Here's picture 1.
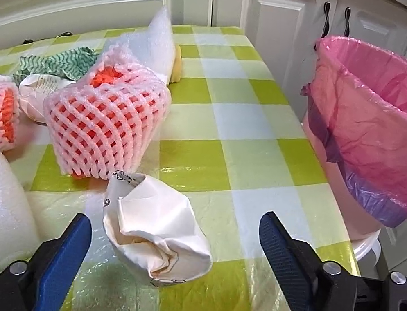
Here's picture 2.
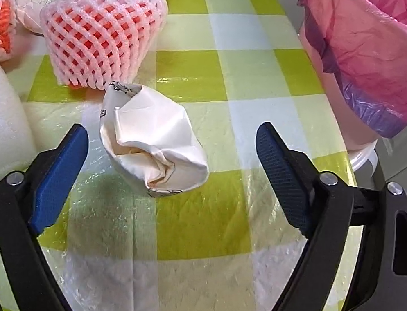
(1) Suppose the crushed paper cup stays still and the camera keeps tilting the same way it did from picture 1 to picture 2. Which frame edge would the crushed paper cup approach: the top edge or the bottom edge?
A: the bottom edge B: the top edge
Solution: B
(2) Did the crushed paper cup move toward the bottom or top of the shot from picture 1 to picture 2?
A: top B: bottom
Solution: A
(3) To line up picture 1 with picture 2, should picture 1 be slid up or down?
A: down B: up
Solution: B
